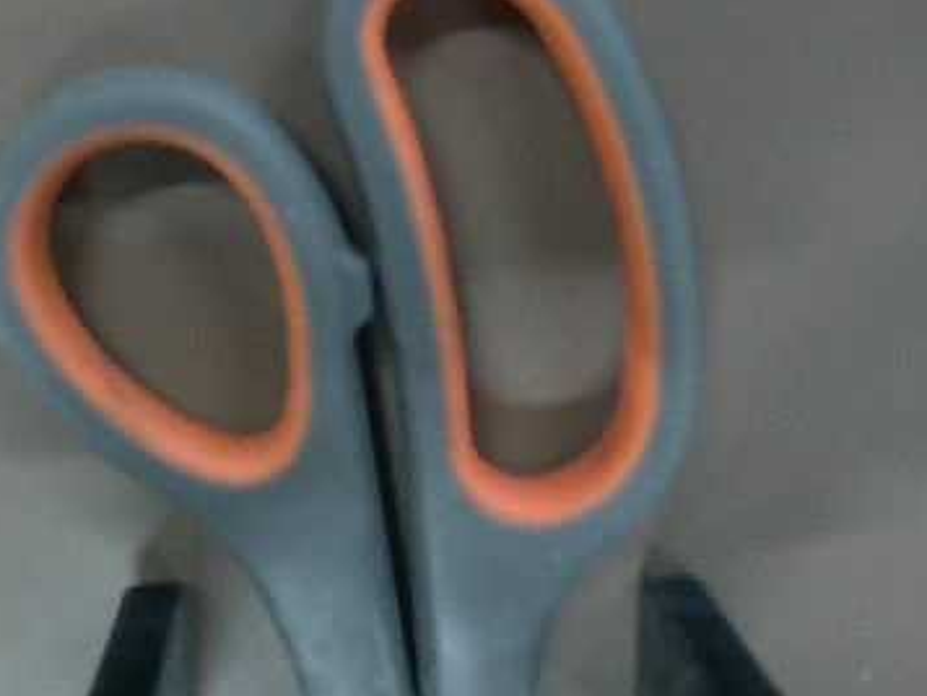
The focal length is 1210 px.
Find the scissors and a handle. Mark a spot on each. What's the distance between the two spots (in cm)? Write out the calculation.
Scissors: pixel (419, 655), depth ≈ 14.3 cm
Handle: pixel (499, 541), depth ≈ 13.8 cm
Offset in the image plane ≈ 1.7 cm
Depth offset = 14.3 - 13.8 = 0.5 cm
Distance = √(offset in the image plane² + depth offset²) = √(1.7² + 0.5²) = 1.8 cm
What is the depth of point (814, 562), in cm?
14.7
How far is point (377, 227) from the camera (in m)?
0.137
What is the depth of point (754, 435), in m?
0.145
